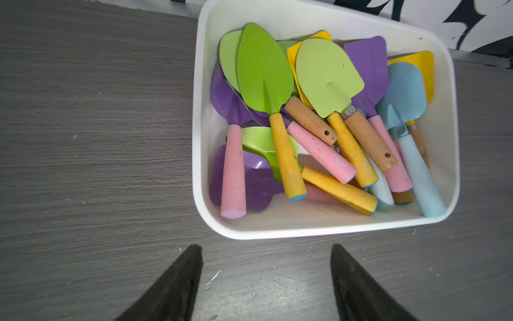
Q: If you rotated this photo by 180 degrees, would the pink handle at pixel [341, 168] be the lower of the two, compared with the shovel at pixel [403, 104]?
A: no
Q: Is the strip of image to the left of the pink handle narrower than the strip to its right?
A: no
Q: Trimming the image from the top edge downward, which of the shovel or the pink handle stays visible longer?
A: the pink handle
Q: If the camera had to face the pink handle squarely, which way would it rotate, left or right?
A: right
